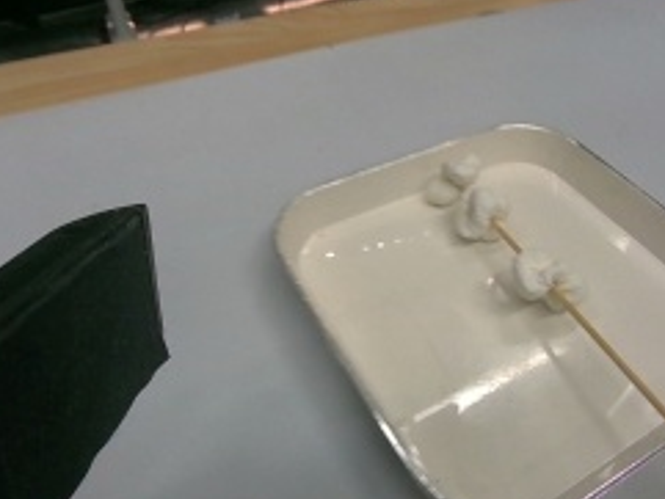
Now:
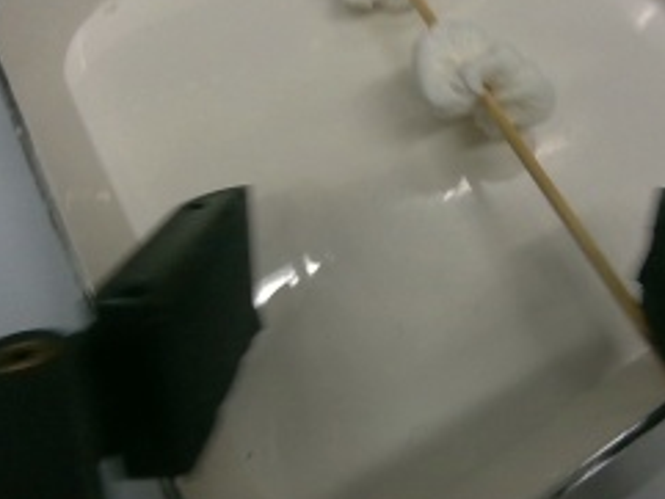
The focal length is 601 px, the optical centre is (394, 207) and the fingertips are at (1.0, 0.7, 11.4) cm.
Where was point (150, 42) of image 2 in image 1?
[346, 254]
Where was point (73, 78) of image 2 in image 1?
[304, 271]
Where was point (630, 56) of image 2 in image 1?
[621, 267]
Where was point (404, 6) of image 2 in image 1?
[494, 239]
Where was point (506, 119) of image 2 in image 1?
[567, 299]
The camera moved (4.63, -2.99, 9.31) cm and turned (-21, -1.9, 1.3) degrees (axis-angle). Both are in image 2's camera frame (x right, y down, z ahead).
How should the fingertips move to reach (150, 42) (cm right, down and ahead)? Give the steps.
Same point in image 1: (346, 254)
Lens distortion: small
Corrected for the turn = (346, 254) rotated by (21, 1.9, -1.3) degrees = (363, 30)
Parallax in x = 363 − 150 = 213 px
Pixels from centre = 363 − 394 = -31 px
Depth = (focal length × move right − pixels from centre × move ahead) / parallax = (601 × 4.63 − (-31) × 9.31) / 213 = (2782.63 − (-288.61)) / 213 = 3071.24 / 213 = 14.4 cm
Right of the camera = (x − centre x) × depth / focal length = (150 − 394) × 14.4 / 601 = -5.8 cm
Down from the camera = (y − centre y) × depth / focal length = (42 − 207) × 14.4 / 601 = -4.0 cm
Offset = (right, down, depth) − fingertips = (-5.8, -4.0, 14.4) − (1.0, 0.7, 11.4) = (-6.8, -4.7, 3.0) cm
Between the fingers? no
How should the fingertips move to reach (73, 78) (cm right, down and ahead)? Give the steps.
Same point in image 1: (304, 271)
Lens distortion: small
Corrected for the turn = (304, 271) rotated by (21, 1.9, -1.3) degrees = (321, 49)
Parallax in x = 321 − 73 = 248 px
Pixels from centre = 321 − 394 = -73 px
Depth = (focal length × move right − pixels from centre × move ahead) / parallax = (601 × 4.63 − (-73) × 9.31) / 248 = (2782.63 − (-679.63)) / 248 = 3462.26 / 248 = 14.0 cm
Right of the camera = (x − centre x) × depth / focal length = (73 − 394) × 14.0 / 601 = -7.5 cm
Down from the camera = (y − centre y) × depth / focal length = (78 − 207) × 14.0 / 601 = -3.0 cm
Offset = (right, down, depth) − fingertips = (-7.5, -3.0, 14.0) − (1.0, 0.7, 11.4) = (-8.5, -3.7, 2.6) cm
Between the fingers? no
